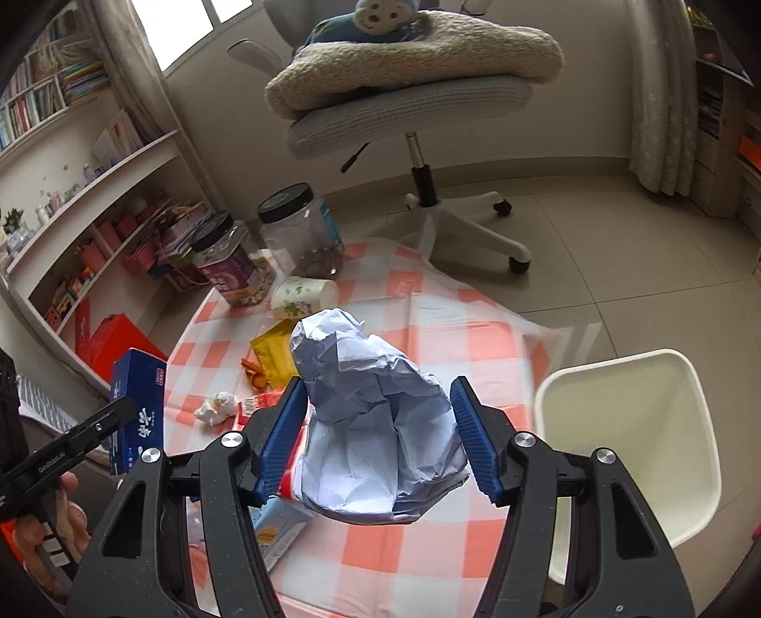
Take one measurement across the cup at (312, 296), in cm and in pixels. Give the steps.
Actual span ≈ 10.1 cm
Edge pixels: (270, 300), (339, 294)
Span in the image = √((339 − 270)² + (300 − 294)²) = 69 px
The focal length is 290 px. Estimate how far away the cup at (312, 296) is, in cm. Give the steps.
Distance = focal length × actual span / span in the image = 290 × 10.1 / 69 = 42.4 cm
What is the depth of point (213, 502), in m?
0.048
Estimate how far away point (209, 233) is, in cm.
40.8
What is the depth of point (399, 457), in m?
0.101
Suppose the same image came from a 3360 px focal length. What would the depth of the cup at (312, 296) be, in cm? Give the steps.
Distance = focal length × actual span / span in the image = 3360 × 10.1 / 69 = 491.8 cm
